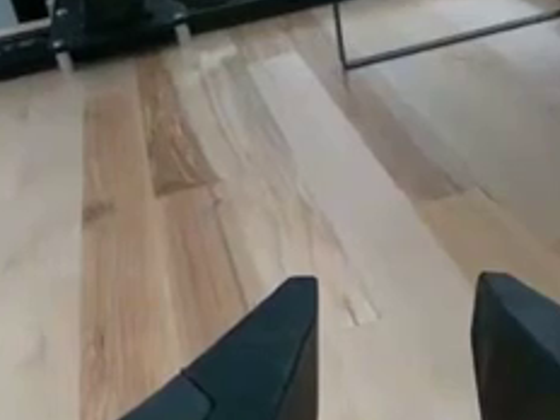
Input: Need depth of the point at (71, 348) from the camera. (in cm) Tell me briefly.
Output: From the viewpoint of this photo, the point at (71, 348) is 36.8 centimetres away.
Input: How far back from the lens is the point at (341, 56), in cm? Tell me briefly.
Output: The distance between the lens and the point at (341, 56) is 61.9 centimetres.
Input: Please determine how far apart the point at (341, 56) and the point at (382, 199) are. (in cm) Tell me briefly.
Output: Measured in 3D, the distance from the point at (341, 56) to the point at (382, 199) is 22.0 centimetres.
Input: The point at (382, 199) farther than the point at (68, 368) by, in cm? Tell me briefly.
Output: The extra depth of the point at (382, 199) over the point at (68, 368) is 7.5 centimetres.
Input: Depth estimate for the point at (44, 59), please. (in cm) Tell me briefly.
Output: The depth of the point at (44, 59) is 71.8 centimetres.
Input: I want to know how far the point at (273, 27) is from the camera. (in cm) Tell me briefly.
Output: The z-distance from the camera to the point at (273, 27) is 71.4 centimetres.
